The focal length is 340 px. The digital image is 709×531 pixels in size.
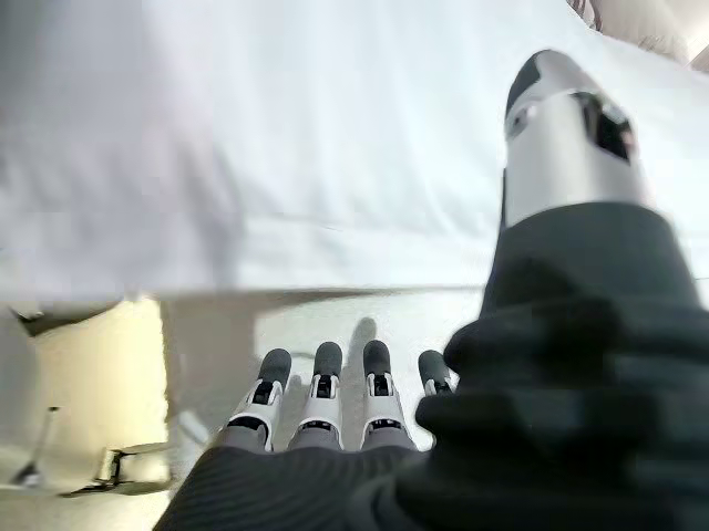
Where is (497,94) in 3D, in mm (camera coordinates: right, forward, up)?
(187, 432, 224)

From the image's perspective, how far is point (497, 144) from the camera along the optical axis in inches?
15.85

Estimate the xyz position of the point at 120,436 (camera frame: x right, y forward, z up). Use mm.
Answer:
(-360, 535, -259)

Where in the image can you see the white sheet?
[332,133]

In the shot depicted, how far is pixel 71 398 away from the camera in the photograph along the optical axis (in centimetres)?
53.8

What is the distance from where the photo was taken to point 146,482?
0.522 meters

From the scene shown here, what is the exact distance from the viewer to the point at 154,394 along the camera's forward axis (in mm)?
576

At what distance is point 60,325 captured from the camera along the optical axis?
0.598 meters

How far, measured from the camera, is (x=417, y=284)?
12.76 inches

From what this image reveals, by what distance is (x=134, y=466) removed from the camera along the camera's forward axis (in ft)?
1.716

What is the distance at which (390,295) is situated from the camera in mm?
317
